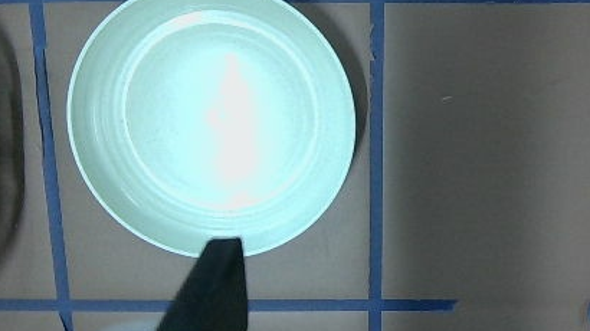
Q: To get my fingers lined up with the pale mint-green plate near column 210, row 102, which way and how far do I move sideways?
A: left: 14.9 cm
